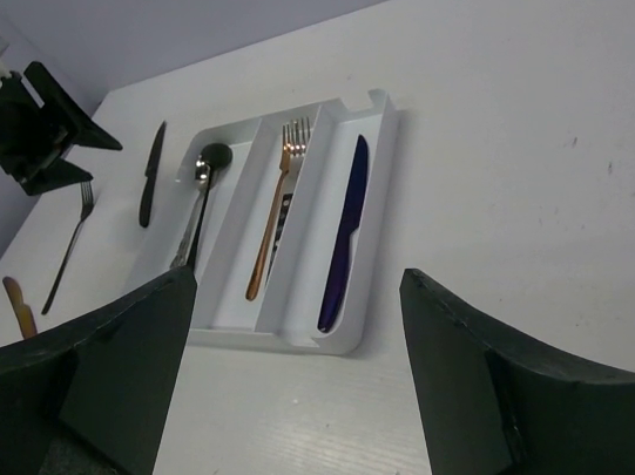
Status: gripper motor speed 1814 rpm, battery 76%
Query: The tray at (379, 195) is how far from the camera, in cm?
Result: 41.6 centimeters
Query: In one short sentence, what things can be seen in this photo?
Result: A white cutlery tray holding spoons, forks and a knife sits on a pale table, with more cutlery to its left, a black gripper at the upper left and dark gripper fingers at the bottom.
Query: need distance the surface at (505, 177) to the surface at (41, 29)
Answer in cm.
Result: 84.9 centimeters
Query: What's the length of the vector from the surface at (308, 447) to the surface at (39, 74), in cm?
Result: 44.2 centimeters
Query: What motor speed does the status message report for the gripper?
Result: 1814 rpm
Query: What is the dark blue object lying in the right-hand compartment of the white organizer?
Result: A knife
Query: Give me the direct distance from the surface at (542, 6) to the tray at (379, 195). Answer in cm.
Result: 27.4 centimeters
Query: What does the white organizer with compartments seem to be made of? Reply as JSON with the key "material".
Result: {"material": "plastic"}
